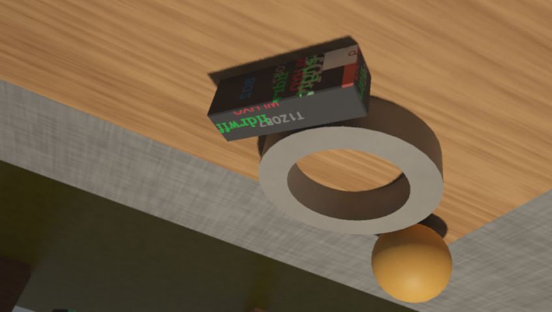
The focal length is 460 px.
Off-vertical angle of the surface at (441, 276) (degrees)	34°
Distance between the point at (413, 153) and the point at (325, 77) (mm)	67 mm
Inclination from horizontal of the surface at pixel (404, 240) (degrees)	88°
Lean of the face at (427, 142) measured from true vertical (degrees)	0°
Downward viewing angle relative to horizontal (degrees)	37°
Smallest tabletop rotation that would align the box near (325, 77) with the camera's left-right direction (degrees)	26°
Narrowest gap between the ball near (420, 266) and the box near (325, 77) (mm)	127 mm
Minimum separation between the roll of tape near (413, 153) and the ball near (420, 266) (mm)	8 mm
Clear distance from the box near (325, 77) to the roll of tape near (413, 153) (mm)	7 mm
